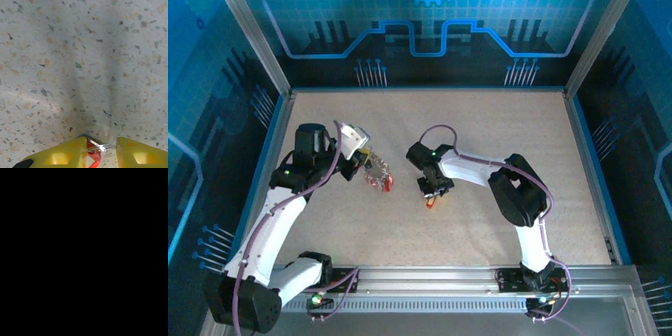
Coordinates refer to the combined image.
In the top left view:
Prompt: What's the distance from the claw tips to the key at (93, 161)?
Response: about 0.020 m

